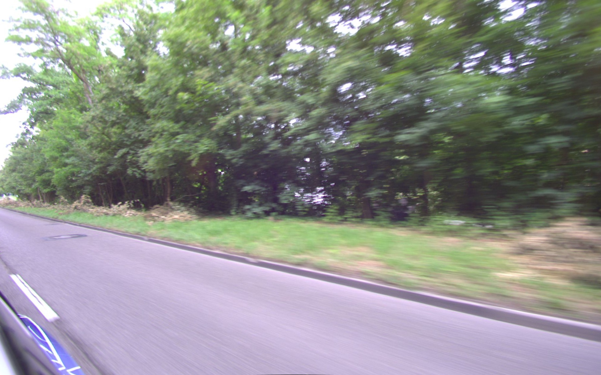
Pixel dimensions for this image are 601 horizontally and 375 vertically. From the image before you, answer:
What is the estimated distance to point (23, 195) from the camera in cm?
4679

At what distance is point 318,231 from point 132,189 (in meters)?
21.0

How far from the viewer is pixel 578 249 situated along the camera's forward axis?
4.21m

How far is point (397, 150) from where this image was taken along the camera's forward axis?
910 cm

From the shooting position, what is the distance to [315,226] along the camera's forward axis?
9.30 meters

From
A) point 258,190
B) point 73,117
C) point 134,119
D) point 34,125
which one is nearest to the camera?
point 258,190

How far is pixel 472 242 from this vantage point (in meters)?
6.16

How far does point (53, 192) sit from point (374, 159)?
42.7m

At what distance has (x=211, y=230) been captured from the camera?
875 cm

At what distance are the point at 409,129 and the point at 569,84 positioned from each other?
277 cm

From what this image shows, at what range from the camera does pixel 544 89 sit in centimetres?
554

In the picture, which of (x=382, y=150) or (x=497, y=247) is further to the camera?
(x=382, y=150)

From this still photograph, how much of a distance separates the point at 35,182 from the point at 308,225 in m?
43.8

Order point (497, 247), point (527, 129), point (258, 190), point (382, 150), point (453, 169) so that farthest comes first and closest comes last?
1. point (258, 190)
2. point (382, 150)
3. point (453, 169)
4. point (527, 129)
5. point (497, 247)

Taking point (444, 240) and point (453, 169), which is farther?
point (453, 169)

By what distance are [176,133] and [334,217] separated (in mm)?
7210

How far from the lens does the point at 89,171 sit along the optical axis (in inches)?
815

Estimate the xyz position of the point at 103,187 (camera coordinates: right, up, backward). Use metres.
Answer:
(-13.72, -0.04, -22.29)

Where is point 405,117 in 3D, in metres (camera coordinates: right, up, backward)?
(2.76, 1.68, -7.82)

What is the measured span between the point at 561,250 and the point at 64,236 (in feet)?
44.5

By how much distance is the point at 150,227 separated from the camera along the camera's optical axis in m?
11.0

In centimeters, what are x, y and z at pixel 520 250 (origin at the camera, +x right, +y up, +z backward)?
(365, -101, -507)

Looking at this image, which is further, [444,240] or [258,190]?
[258,190]
